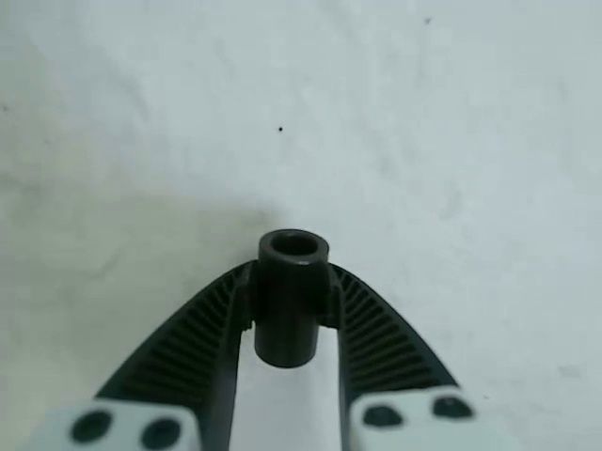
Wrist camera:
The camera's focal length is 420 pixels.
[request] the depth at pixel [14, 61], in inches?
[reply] approximately 4.6 inches
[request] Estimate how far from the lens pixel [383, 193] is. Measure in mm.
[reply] approximately 130 millimeters
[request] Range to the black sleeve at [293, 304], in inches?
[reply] approximately 4.7 inches
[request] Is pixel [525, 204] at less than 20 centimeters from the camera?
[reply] yes
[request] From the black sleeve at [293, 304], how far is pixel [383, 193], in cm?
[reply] approximately 4.4 centimeters
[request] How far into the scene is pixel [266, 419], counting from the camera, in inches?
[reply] approximately 5.8 inches
